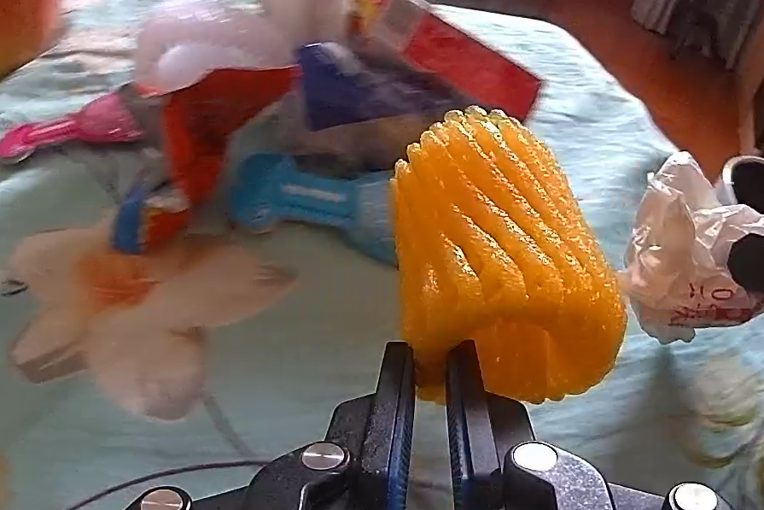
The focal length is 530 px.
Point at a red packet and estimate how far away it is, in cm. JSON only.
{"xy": [408, 26], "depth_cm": 22.2}
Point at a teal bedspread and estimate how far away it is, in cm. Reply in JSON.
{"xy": [266, 331], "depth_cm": 16.9}
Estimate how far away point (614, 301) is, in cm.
11.5
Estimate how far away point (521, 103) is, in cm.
22.9
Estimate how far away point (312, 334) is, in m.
0.172
